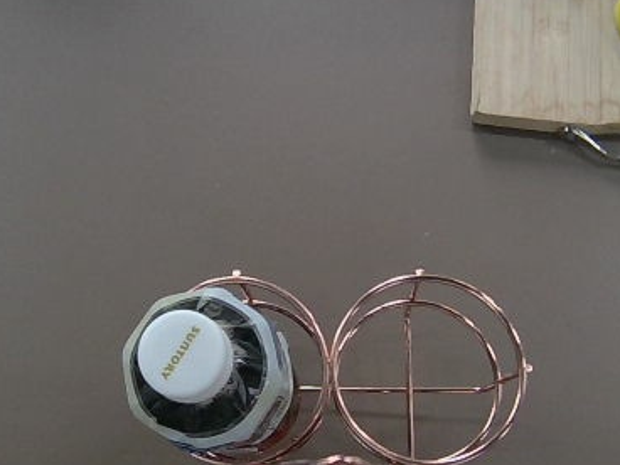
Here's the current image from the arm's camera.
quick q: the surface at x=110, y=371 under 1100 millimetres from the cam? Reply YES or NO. YES
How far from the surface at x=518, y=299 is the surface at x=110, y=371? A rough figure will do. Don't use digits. two hundred sixty-three millimetres
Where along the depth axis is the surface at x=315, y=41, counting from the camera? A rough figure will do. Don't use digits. five hundred sixty-two millimetres
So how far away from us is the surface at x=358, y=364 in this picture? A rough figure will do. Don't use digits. four hundred eighty-nine millimetres
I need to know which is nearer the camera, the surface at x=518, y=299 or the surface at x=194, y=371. the surface at x=194, y=371
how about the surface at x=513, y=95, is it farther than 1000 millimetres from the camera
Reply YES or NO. NO
